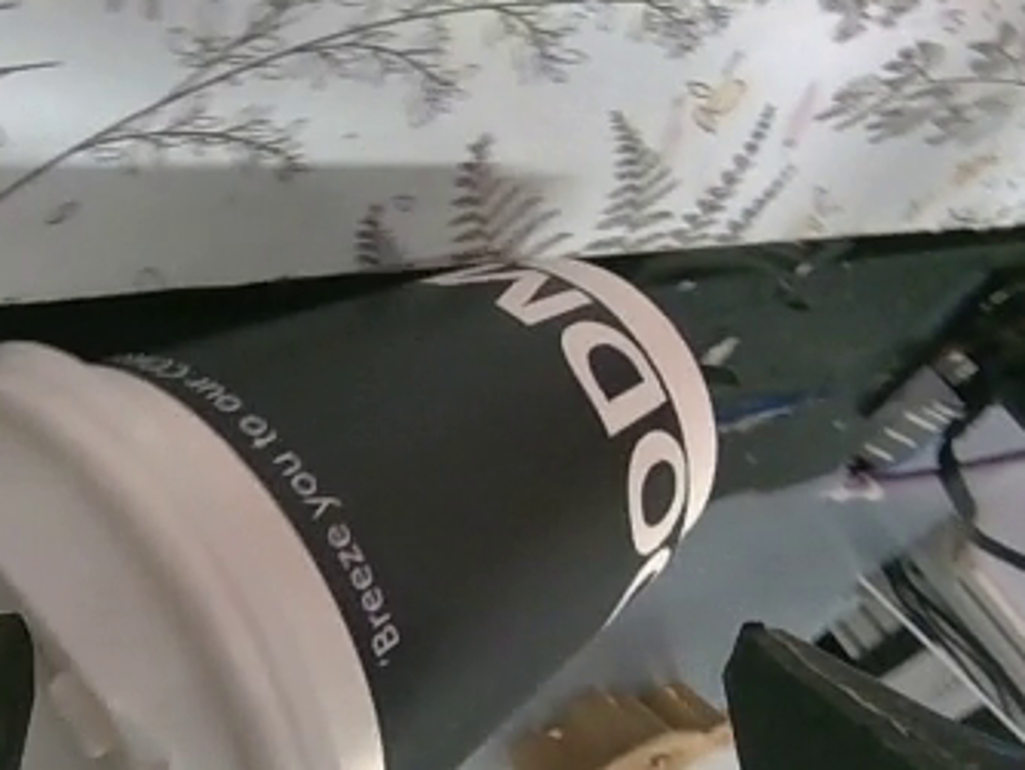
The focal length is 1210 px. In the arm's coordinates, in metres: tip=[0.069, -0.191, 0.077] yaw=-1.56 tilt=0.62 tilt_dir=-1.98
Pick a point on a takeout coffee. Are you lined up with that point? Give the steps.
Takeout coffee: at (446, 504)
Going straight down, the gripper lands at: (379, 644)
Offset right in the image ≈ 0.018 m
Offset up in the image ≈ 0.001 m
Image right, in the arm's axes = (cos(yaw), sin(yaw)) = (cos(-1.56), sin(-1.56)) = (0.011, -1.000)
Image up, in the arm's axes = (-sin(yaw), cos(yaw)) = (1.000, 0.011)
Move = offset right × image right + offset up × image up = 0.018 × (0.011, -1.000) + 0.001 × (1.000, 0.011) = (0.001, -0.018) m
New position = tip + move = (0.069, -0.191) + (0.001, -0.018) = (0.070, -0.209) m
Length of the move = √(0.001² + (-0.018)²) = 0.018 m
Lined up (within 0.02 m)? 0.018 < 0.02, so yes
